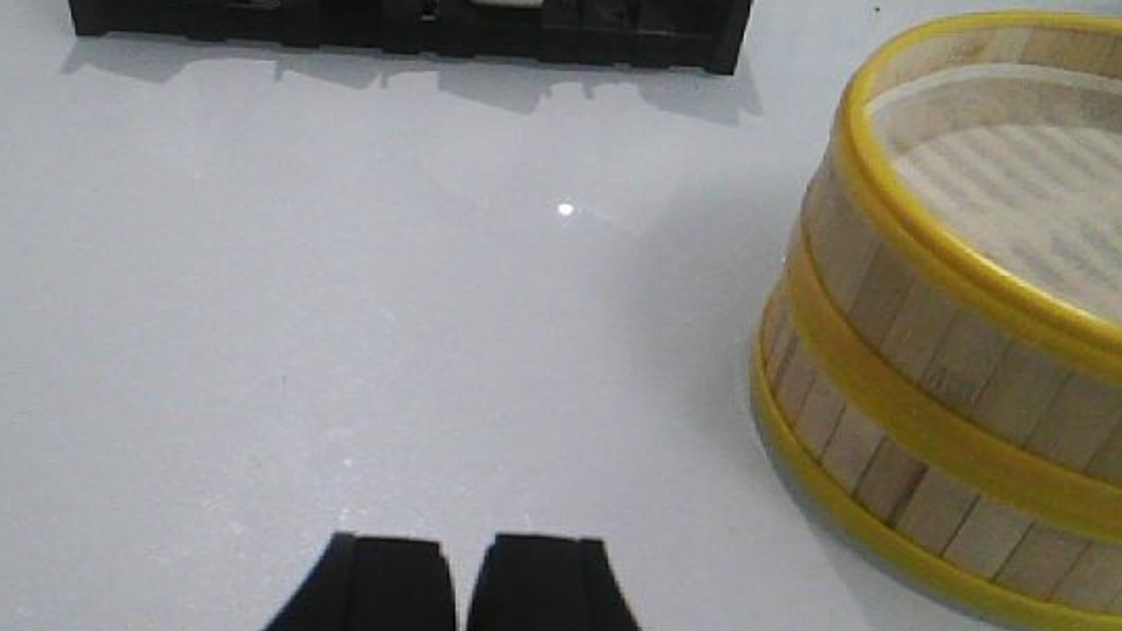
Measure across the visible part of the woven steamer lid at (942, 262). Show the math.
Real span ≈ 20.6 cm
Opposite edges: (942, 21), (942, 592)
Apparent span = 592 − 21 = 571 px
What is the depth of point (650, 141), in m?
0.582
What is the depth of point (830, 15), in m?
0.699
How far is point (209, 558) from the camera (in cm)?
37.4
